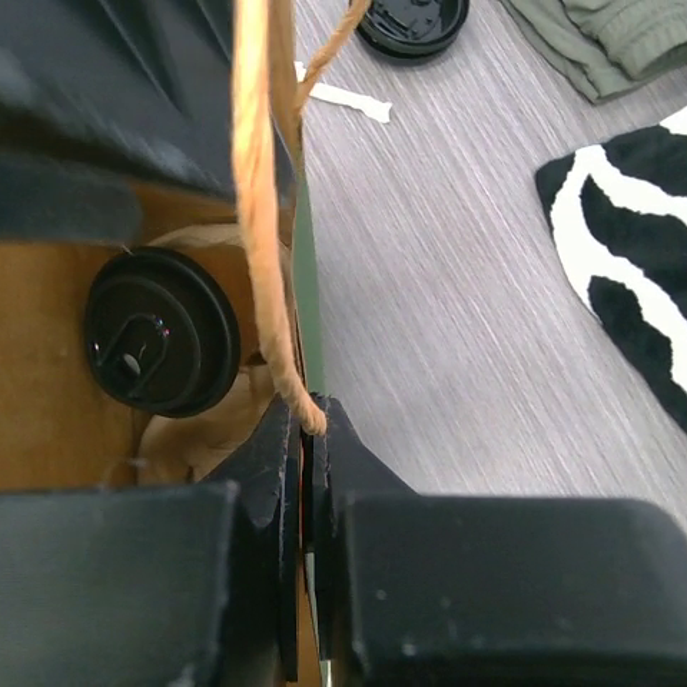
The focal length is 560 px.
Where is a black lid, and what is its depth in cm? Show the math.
Location: (162, 332)
Opposite edges: (162, 249), (162, 414)
Size in pixels = 414 - 249 = 165 px
Physical size: about 8.1 cm
Depth = focal length * physical size / size in pixels = 560 * 8.1 / 165 = 27.5 cm
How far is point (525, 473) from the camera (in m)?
0.39
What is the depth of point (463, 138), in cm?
43.0
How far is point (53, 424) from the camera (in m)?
0.26
